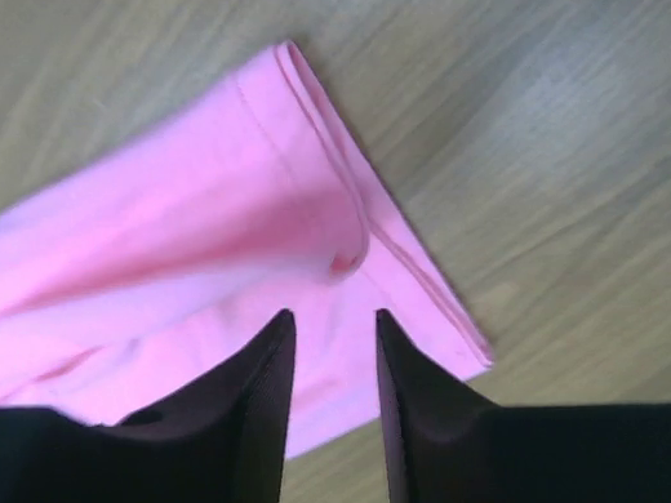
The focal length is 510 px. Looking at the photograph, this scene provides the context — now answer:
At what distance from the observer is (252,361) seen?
0.104 metres

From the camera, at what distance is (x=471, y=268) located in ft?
0.739

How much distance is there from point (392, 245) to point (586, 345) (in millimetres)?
106

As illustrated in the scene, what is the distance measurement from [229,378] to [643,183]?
0.610 ft

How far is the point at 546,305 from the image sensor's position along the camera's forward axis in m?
0.229

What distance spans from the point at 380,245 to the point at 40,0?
0.165 m

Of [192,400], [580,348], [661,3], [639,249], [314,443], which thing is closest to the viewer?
[192,400]

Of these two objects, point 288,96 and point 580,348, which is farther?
point 580,348

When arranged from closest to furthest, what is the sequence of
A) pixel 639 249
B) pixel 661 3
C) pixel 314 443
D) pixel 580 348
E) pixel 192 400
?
pixel 192 400, pixel 661 3, pixel 639 249, pixel 580 348, pixel 314 443

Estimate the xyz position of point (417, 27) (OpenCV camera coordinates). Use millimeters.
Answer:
(30, -83, 185)

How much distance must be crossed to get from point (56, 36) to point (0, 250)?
0.359 ft

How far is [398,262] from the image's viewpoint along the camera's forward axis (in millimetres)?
227

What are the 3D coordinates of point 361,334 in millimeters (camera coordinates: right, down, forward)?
(13, 40, 246)

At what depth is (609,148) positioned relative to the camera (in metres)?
0.196

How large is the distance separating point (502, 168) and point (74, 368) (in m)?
0.242

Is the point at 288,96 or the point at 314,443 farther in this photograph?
the point at 314,443

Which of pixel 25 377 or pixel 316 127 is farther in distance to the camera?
pixel 25 377

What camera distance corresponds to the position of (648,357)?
0.235 m

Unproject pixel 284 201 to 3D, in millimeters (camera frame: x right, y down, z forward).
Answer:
(-22, -22, 221)

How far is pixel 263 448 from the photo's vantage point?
9.5cm

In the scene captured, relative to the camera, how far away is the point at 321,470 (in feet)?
0.959

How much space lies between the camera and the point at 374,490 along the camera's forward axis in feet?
0.971
